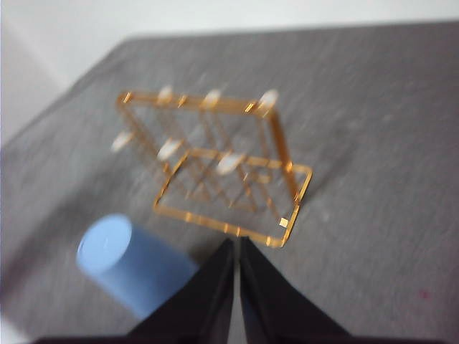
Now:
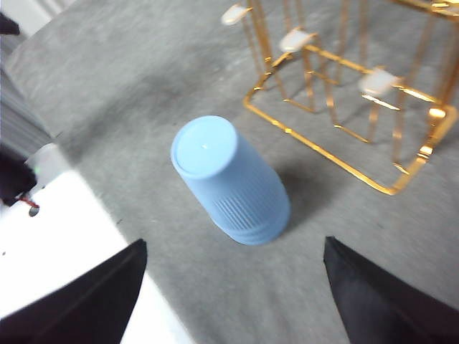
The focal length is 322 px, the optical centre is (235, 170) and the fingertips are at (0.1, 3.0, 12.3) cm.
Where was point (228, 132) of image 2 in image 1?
[125, 225]
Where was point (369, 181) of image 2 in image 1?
[264, 240]
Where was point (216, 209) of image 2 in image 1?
[134, 299]
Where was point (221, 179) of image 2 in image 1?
[125, 265]
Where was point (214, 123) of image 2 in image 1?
[113, 222]
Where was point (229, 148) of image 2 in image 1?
[127, 237]
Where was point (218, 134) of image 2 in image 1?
[117, 228]
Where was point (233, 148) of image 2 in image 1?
[130, 236]
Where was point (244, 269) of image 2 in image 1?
out of view
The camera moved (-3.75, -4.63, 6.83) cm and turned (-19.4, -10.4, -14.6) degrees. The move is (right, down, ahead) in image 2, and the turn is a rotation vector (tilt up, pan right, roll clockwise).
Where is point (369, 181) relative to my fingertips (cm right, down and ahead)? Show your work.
Match in image 1: (264, 240)
Lens distortion: small
Without the rotation = (264, 240) rotated by (19.4, 10.4, 14.6) degrees = (318, 144)
Parallax in x = 318 − 369 = -51 px
Pixels from centre = 318 − 235 = 83 px
Depth = (focal length × move right − pixels from centre × move ahead) / parallax = (322 × (-3.75) − 83 × 6.83) / (-51) = (-1207.5 − 566.89) / (-51) = -1774.39 / (-51) = 34.8 cm
Right of the camera = (x − centre x) × depth / focal length = (369 − 235) × 34.8 / 322 = 14.5 cm
Down from the camera = (y − centre y) × depth / focal length = (181 − 170) × 34.8 / 322 = 1.2 cm
From the fingertips = (right, down, depth) − fingertips = (14.5, 1.2, 34.8) − (0.1, 3.0, 12.3) = (14.4, -1.8, 22.5) cm
Would closing now pinch that exact spot? no
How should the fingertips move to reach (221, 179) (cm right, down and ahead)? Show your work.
Match in image 1: (125, 265)
Lens distortion: small
Without the rotation = (125, 265) rotated by (19.4, 10.4, 14.6) degrees = (184, 131)
Parallax in y = 131 − 179 = -48 px
Pixels from centre = 131 − 170 = -39 px
Depth = (focal length × move down − pixels from centre × move ahead) / parallax = (322 × (-4.63) − (-39) × 6.83) / (-48) = (-1490.86 − (-266.37)) / (-48) = -1224.49 / (-48) = 25.5 cm
Right of the camera = (x − centre x) × depth / focal length = (221 − 235) × 25.5 / 322 = -1.1 cm
Down from the camera = (y − centre y) × depth / focal length = (179 − 170) × 25.5 / 322 = 0.7 cm
From the fingertips = (right, down, depth) − fingertips = (-1.1, 0.7, 25.5) − (0.1, 3.0, 12.3) = (-1.2, -2.3, 13.2) cm
Would closing now pinch that exact spot? no
